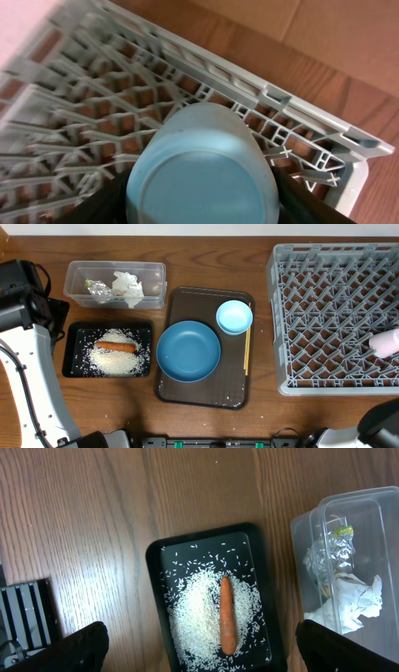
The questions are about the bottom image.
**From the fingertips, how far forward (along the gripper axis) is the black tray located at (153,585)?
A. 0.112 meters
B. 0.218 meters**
B.

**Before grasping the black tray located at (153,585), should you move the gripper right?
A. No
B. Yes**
A.

